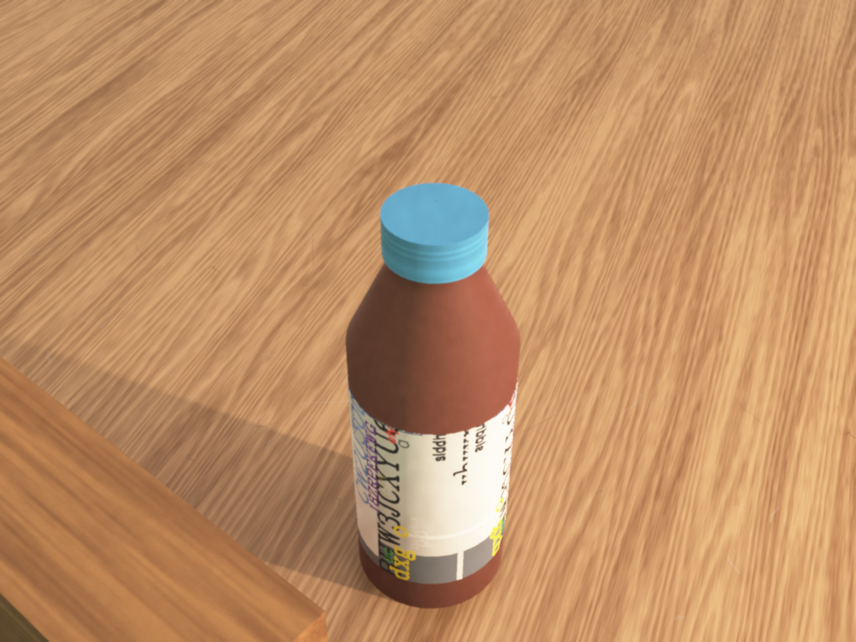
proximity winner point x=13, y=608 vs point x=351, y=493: Point x=13, y=608.
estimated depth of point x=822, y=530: 38.5 cm.
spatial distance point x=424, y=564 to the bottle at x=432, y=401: 7.8 cm.
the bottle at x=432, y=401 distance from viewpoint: 29.0 cm.
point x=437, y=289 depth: 28.1 cm.
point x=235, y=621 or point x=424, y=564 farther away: Point x=424, y=564.
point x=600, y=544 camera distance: 38.0 cm.
